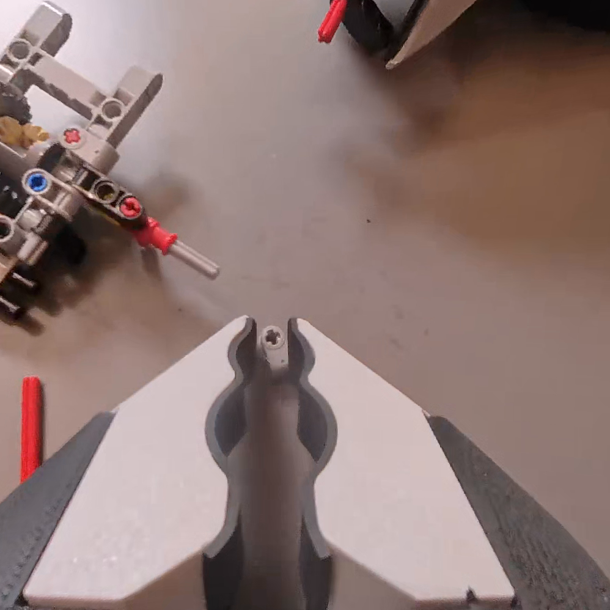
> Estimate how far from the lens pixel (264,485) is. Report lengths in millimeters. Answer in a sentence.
Pixel (264,485) lies at roughly 141 mm from the camera.
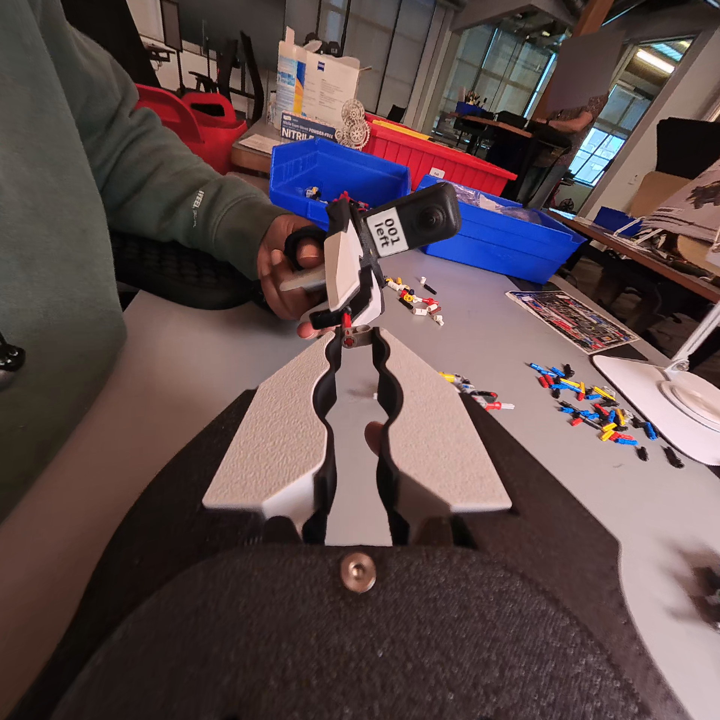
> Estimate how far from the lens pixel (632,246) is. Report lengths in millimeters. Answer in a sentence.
Pixel (632,246) lies at roughly 1621 mm from the camera.
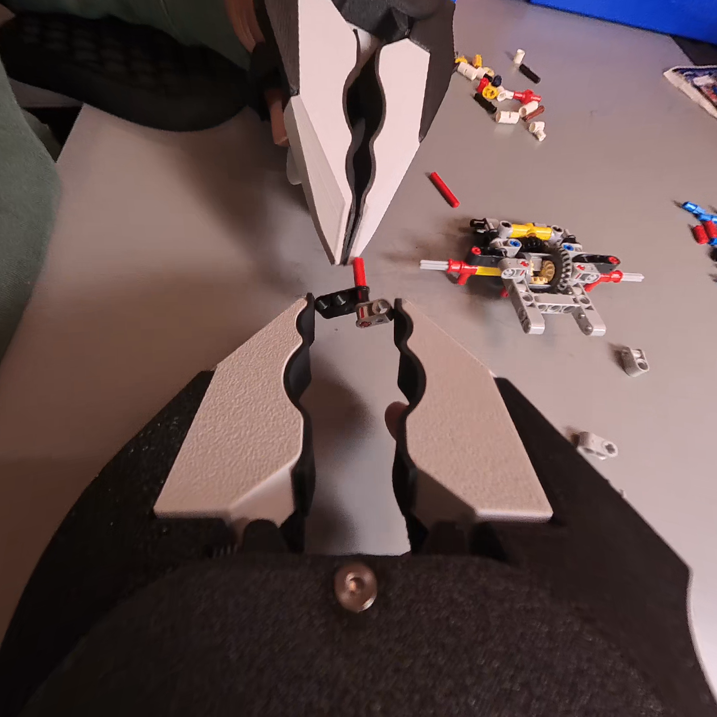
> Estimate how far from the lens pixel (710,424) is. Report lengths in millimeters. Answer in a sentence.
Pixel (710,424) lies at roughly 194 mm from the camera.
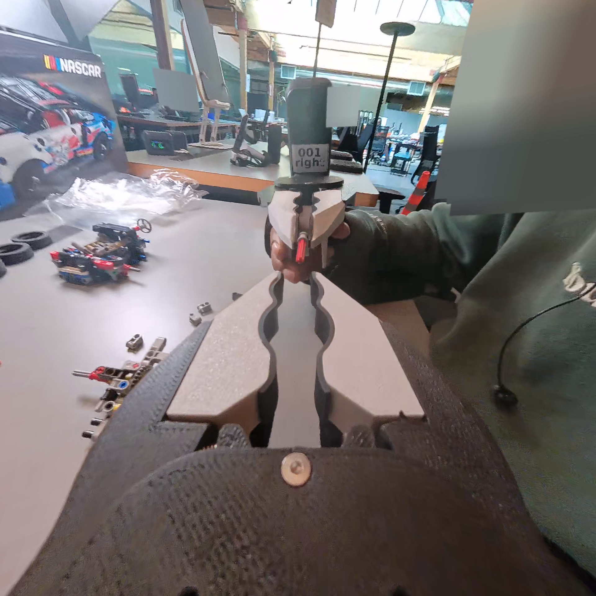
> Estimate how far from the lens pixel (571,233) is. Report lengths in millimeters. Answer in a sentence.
Pixel (571,233) lies at roughly 201 mm from the camera.
